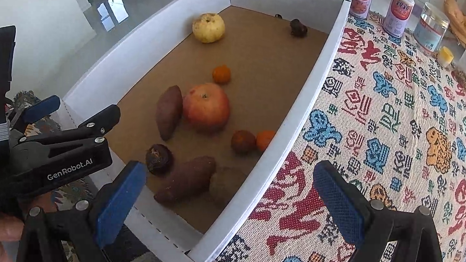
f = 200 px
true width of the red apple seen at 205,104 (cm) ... 6.2
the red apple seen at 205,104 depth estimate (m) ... 0.251
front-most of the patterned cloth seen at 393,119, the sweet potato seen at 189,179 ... sweet potato
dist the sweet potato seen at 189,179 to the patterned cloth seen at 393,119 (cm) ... 33.1
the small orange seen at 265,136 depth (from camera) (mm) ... 245
